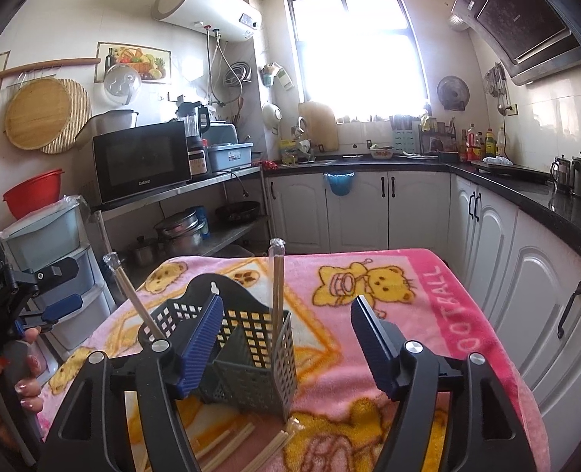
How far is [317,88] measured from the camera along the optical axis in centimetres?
184.3

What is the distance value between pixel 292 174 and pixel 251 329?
1393 mm

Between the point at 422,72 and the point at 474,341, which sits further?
the point at 422,72

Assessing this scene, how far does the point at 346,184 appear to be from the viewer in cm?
137.1

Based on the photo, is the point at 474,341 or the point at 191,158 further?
the point at 191,158

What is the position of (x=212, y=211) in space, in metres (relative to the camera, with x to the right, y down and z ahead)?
(-0.571, -0.182, 1.659)

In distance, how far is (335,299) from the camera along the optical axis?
434 millimetres

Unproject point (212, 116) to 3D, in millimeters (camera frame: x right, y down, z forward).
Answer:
(-557, -863, 1493)

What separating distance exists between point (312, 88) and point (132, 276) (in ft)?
6.678

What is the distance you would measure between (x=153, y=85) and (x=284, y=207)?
1.245m

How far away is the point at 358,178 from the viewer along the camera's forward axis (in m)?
1.384

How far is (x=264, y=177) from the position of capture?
1.612 metres

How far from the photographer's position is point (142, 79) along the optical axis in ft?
3.203

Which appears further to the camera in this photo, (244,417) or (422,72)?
(422,72)

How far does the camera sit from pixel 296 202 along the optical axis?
63.49 inches

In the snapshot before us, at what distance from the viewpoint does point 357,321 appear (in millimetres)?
105

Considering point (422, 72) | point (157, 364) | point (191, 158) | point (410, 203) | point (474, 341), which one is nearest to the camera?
point (157, 364)

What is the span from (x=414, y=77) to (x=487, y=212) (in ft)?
4.974

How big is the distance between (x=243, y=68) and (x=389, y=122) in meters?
1.257

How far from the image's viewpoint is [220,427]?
20.5 cm

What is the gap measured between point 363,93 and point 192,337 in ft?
7.114

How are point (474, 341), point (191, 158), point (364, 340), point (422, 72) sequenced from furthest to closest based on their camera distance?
point (422, 72) → point (191, 158) → point (474, 341) → point (364, 340)

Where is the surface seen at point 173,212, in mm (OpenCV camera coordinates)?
(-728, -150, 1352)
